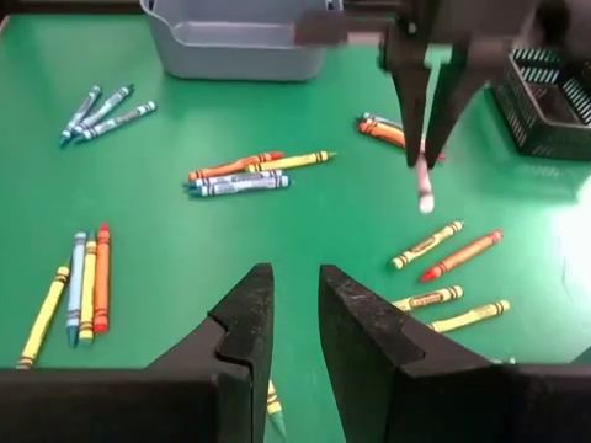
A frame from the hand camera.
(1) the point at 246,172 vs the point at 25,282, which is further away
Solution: The point at 246,172.
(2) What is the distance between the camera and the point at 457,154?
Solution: 41.7 cm.
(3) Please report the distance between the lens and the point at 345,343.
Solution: 8.5 cm.
